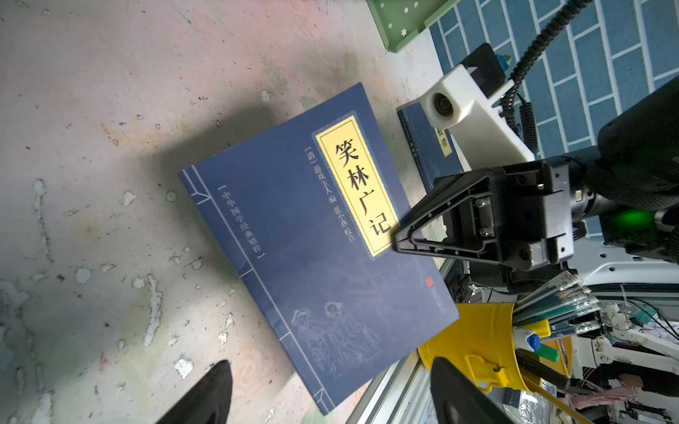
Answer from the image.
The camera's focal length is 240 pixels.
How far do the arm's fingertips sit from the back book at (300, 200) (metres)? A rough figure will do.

Roughly 0.10 metres.

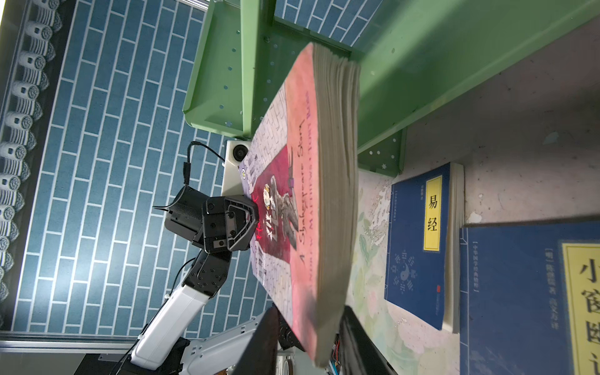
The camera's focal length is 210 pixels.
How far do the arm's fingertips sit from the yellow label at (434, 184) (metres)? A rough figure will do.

Roughly 0.27 metres.

